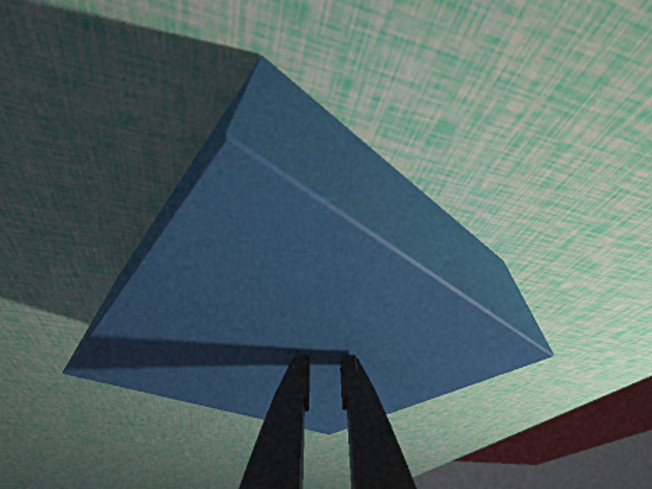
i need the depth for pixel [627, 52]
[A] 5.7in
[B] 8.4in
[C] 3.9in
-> C
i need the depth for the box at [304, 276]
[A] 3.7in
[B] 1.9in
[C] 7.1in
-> A
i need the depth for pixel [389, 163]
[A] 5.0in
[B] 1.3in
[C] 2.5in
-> A
